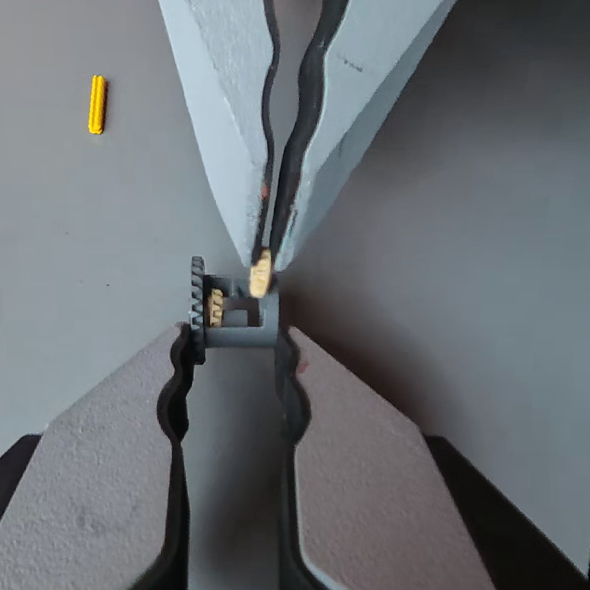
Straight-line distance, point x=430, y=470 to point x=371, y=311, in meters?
0.094 meters.

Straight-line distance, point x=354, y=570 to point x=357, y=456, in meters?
0.023 meters.

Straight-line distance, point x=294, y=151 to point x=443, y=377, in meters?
0.088 meters.

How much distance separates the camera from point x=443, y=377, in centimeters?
17.1 centimeters.

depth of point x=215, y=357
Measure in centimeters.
16.2 centimeters.

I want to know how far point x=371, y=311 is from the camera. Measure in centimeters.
17.8 centimeters.

